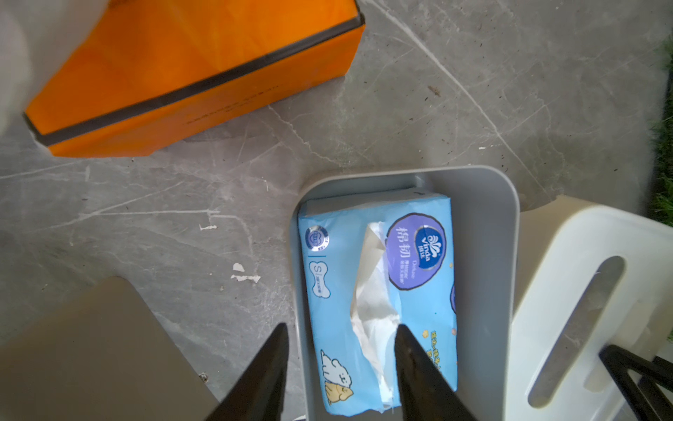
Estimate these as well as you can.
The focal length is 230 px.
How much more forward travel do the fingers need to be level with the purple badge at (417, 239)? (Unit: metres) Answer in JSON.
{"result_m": 0.056}
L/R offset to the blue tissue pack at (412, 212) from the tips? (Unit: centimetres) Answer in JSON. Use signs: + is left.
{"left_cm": -4.5}
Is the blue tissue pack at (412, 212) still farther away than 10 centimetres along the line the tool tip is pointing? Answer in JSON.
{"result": false}
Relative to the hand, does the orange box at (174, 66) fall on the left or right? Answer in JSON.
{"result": "left"}
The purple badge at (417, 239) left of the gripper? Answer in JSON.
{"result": false}
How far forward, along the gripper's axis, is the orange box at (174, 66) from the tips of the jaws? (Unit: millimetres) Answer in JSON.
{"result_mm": 50}
